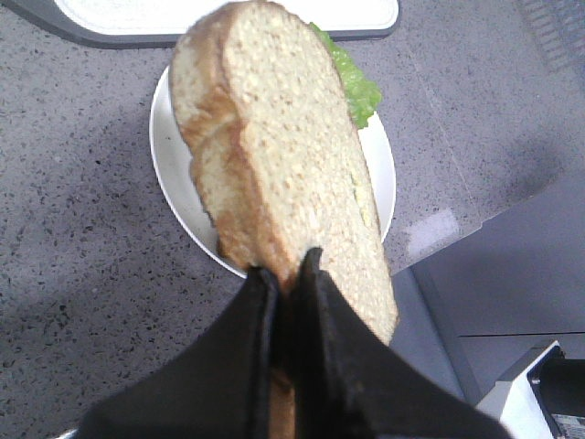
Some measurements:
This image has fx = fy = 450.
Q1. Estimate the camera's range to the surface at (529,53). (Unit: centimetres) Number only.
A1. 55.7

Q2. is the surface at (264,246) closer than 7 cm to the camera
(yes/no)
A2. No

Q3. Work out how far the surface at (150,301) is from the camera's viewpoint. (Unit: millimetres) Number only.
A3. 245

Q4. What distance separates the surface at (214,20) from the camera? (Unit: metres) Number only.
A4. 0.120

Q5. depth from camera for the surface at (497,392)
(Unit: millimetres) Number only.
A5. 529

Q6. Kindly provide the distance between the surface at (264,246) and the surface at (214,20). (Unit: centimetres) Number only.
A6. 6.1

